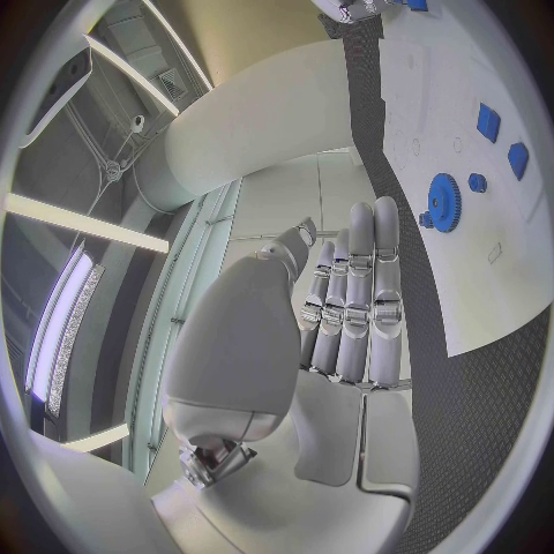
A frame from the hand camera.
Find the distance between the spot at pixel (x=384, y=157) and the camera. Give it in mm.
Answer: 302
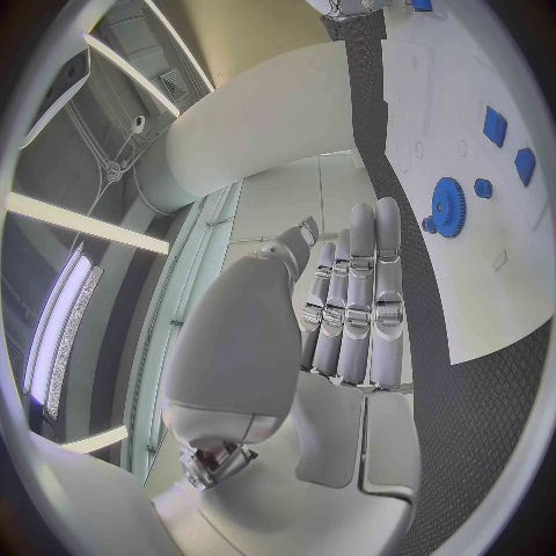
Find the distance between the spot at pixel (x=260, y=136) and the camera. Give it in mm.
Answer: 1027
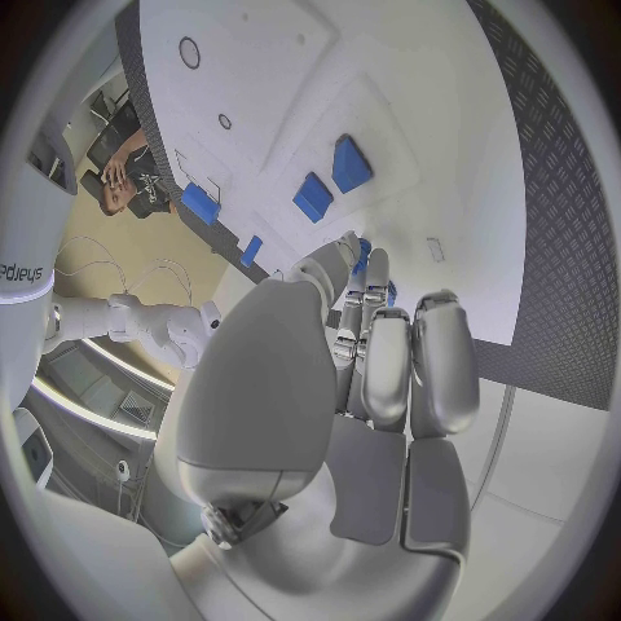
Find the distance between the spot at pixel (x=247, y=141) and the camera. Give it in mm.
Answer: 106
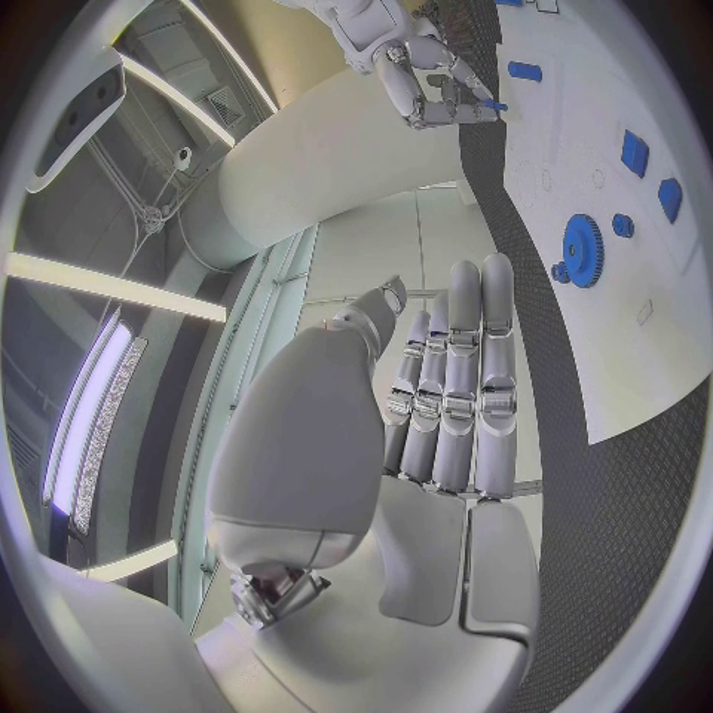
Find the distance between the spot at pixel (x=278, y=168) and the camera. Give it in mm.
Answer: 1021
